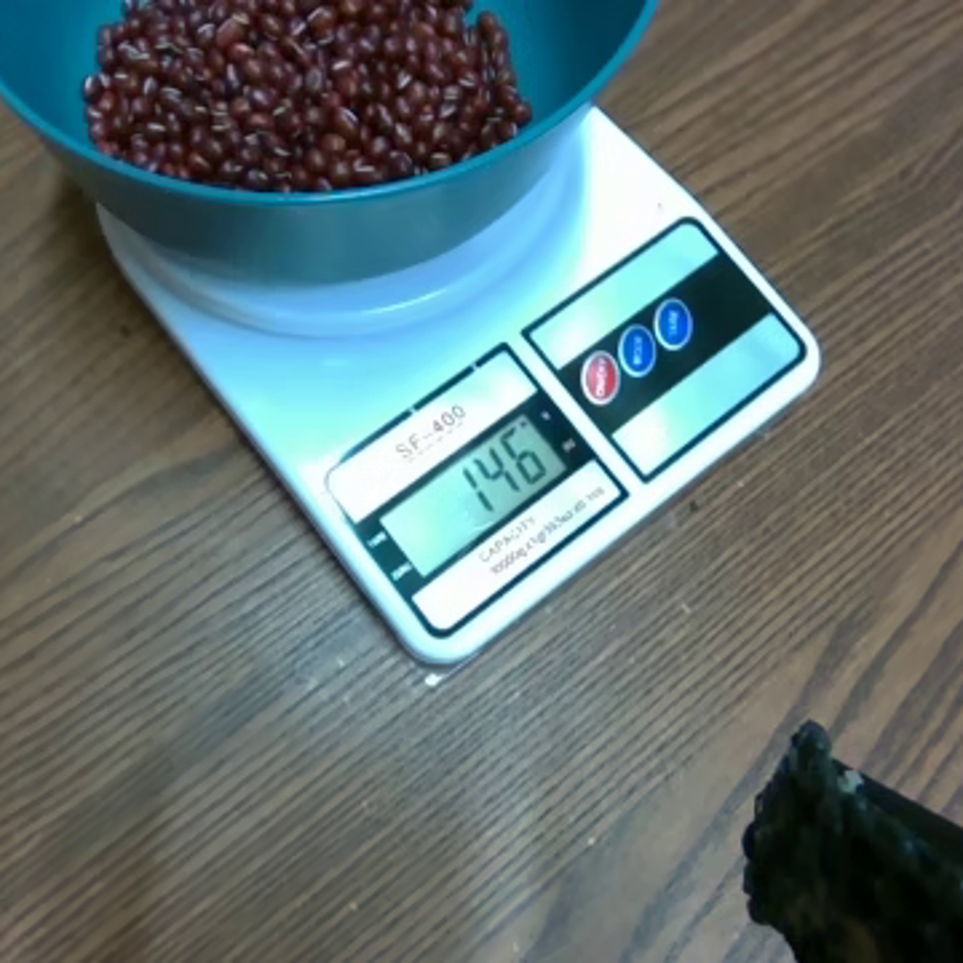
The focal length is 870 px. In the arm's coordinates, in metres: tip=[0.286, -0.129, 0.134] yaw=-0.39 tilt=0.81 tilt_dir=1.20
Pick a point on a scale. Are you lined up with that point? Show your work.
Scale: pixel (482, 399)
Where the gripper would land if lowered straight down: (368, 800)
Error right in the image ≈ 0.031 m
Error up in the image ≈ 0.106 m
Image right, in the arm's axes = (cos(yaw), sin(yaw)) = (cos(-0.39), sin(-0.39)) = (0.925, -0.380)
Image up, in the arm's axes = (-sin(yaw), cos(yaw)) = (0.380, 0.925)
Move = error right × image right + error up × image up = 0.031 × (0.925, -0.380) + 0.106 × (0.380, 0.925) = (0.069, 0.086) m
New position = tip + move = (0.286, -0.129) + (0.069, 0.086) = (0.355, -0.043) m
Distance to move = √(0.069² + 0.086²) = 0.110 m
Lined up (within 0.02 m)? 0.110 ≥ 0.02, so no
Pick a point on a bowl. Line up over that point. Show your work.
Bowl: pixel (298, 239)
Where the gripper would land if lowered straight down: (368, 800)
Error right in the image ≈ -0.016 m
Error up in the image ≈ 0.113 m
Image right, in the arm's axes = (cos(yaw), sin(yaw)) = (cos(-0.39), sin(-0.39)) = (0.925, -0.380)
Image up, in the arm's axes = (-sin(yaw), cos(yaw)) = (0.380, 0.925)
Move = error right × image right + error up × image up = -0.016 × (0.925, -0.380) + 0.113 × (0.380, 0.925) = (0.028, 0.111) m
New position = tip + move = (0.286, -0.129) + (0.028, 0.111) = (0.314, -0.018) m
Distance to move = √(0.028² + 0.111²) = 0.114 m
Lined up to begin with (within 0.02 m)? 0.114 ≥ 0.02, so no
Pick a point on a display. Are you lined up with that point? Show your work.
Display: pixel (506, 469)
Where the gripper would land if lowered straight down: (368, 800)
Error right in the image ≈ 0.037 m
Error up in the image ≈ 0.087 m
Image right, in the arm's axes = (cos(yaw), sin(yaw)) = (cos(-0.39), sin(-0.39)) = (0.925, -0.380)
Image up, in the arm's axes = (-sin(yaw), cos(yaw)) = (0.380, 0.925)
Move = error right × image right + error up × image up = 0.037 × (0.925, -0.380) + 0.087 × (0.380, 0.925) = (0.067, 0.066) m
New position = tip + move = (0.286, -0.129) + (0.067, 0.066) = (0.353, -0.063) m
Distance to move = √(0.067² + 0.066²) = 0.094 m
Lined up (within 0.02 m)? 0.094 ≥ 0.02, so no
